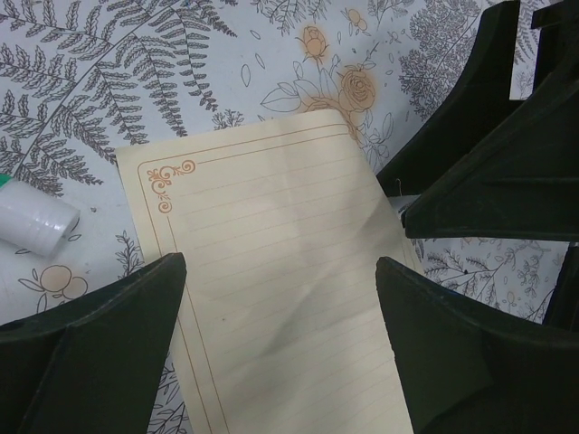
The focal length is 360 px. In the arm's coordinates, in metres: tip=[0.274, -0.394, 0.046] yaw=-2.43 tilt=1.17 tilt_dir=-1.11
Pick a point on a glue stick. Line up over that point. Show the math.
Glue stick: pixel (37, 221)
Where the gripper would land: (253, 267)
Offset right in the image ≈ -0.087 m
Offset up in the image ≈ 0.009 m
Image right, in the arm's axes = (cos(yaw), sin(yaw)) = (cos(-2.43), sin(-2.43)) = (-0.757, -0.653)
Image up, in the arm's axes = (-sin(yaw), cos(yaw)) = (0.653, -0.757)
Move = offset right × image right + offset up × image up = -0.087 × (-0.757, -0.653) + 0.009 × (0.653, -0.757) = (0.072, 0.050) m
Target = tip + move = (0.274, -0.394) + (0.072, 0.050) = (0.346, -0.344) m
Length of the move = √(0.072² + 0.050²) = 0.088 m
Lined up before the move (within 0.02 m)? 0.088 ≥ 0.02, so no
